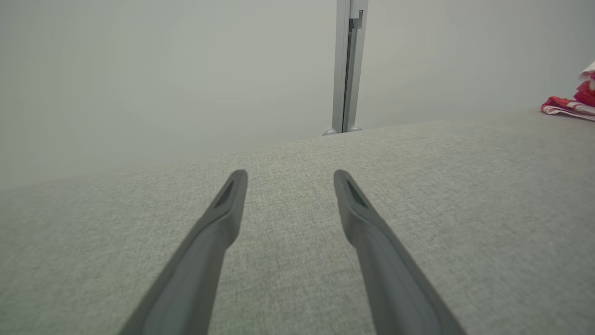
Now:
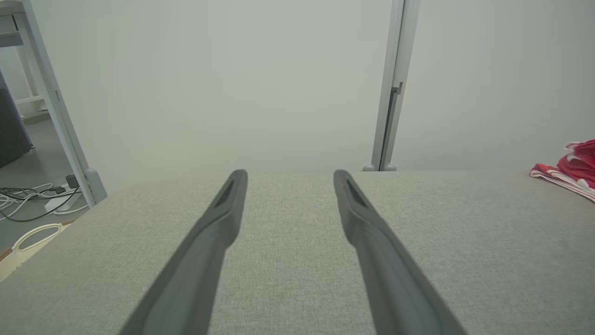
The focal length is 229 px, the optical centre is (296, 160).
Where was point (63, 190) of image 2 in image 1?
out of view
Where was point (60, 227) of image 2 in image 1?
out of view
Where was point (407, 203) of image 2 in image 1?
[425, 177]
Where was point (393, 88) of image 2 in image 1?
[351, 20]
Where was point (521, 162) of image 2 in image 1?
[492, 108]
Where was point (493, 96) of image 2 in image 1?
[467, 28]
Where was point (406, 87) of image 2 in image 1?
[367, 18]
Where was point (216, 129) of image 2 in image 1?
[100, 101]
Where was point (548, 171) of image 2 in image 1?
[569, 104]
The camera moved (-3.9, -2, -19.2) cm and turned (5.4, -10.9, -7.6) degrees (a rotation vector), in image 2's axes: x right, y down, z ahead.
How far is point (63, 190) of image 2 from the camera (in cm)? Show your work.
Match in image 1: out of view, so can't triangulate
Estimated depth ≈ 113.0 cm
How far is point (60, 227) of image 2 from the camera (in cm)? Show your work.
Match in image 1: out of view, so can't triangulate
Estimated depth ≈ 67.3 cm
